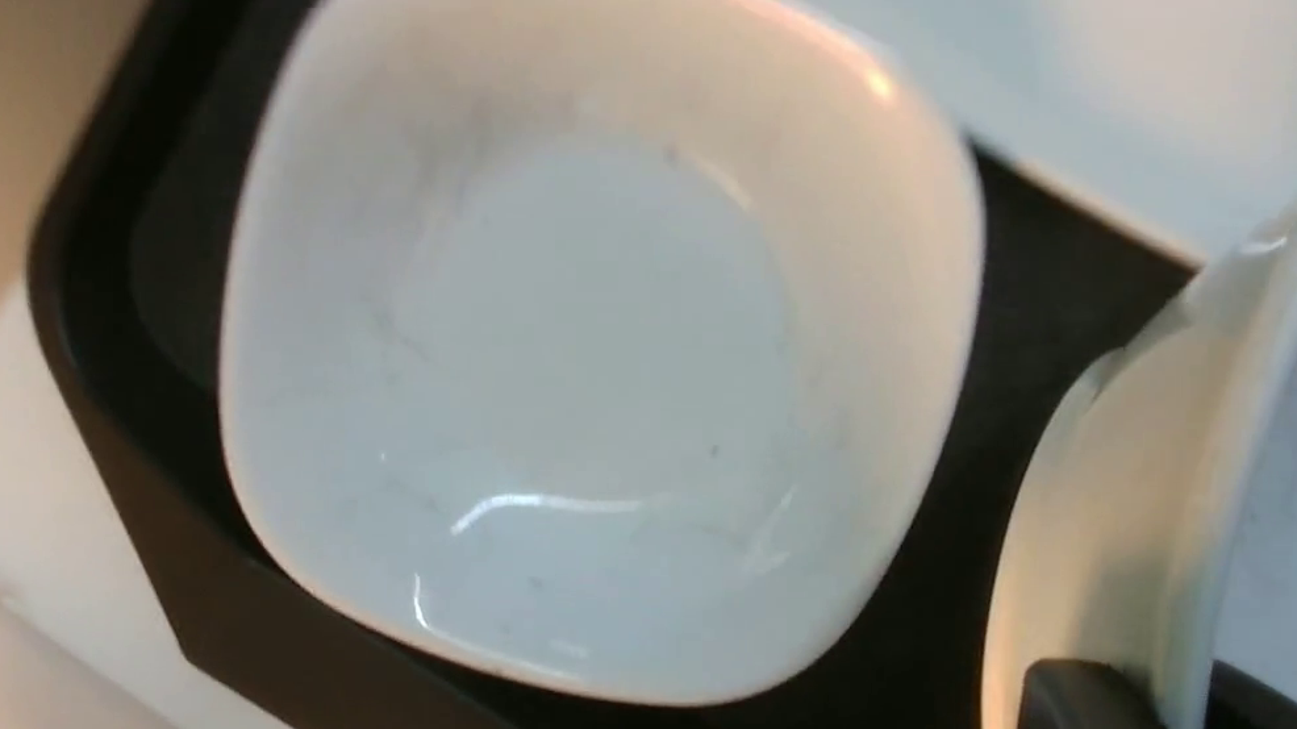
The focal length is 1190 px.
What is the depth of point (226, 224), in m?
0.229
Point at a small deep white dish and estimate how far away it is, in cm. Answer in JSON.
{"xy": [599, 316], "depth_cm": 22.9}
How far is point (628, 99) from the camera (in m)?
0.211
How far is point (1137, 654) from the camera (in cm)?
10.7
